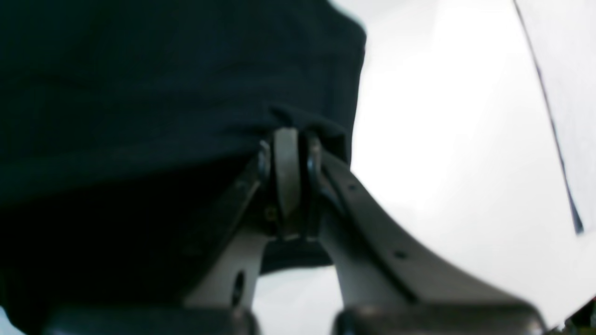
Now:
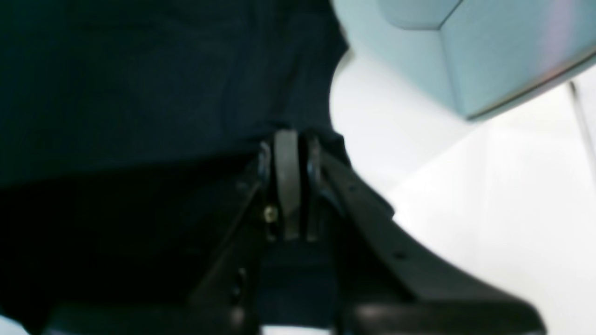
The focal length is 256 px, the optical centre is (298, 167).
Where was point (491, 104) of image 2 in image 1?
out of view
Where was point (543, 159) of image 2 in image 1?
[479, 22]
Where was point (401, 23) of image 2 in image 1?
out of view
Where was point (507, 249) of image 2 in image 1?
[452, 82]
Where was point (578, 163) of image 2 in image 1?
[506, 30]
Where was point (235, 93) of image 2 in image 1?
out of view
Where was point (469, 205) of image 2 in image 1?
[422, 46]
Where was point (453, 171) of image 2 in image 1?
[409, 19]
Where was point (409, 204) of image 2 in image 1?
[374, 38]
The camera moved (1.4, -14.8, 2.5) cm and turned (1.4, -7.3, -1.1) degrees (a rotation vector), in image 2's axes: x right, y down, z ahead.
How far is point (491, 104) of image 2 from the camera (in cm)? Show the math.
In image 1: out of view, so can't triangulate
Depth ≈ 21.0 cm
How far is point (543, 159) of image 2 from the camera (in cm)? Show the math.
In image 1: (479, 22)
Lens distortion: small
With the camera's turn undone = (479, 22) rotated by (-1.4, 7.3, 1.1) degrees = (533, 19)
Parallax in y = 19 - 159 = -140 px
Pixels from centre = 19 - 167 = -148 px
Depth = (focal length · move down - pixels from centre · move ahead) / parallax = (256 · (-14.8) - (-148) · 2.5) / (-140) = (-3788.8 - (-370)) / (-140) = -3418.8 / (-140) = 24.4 cm
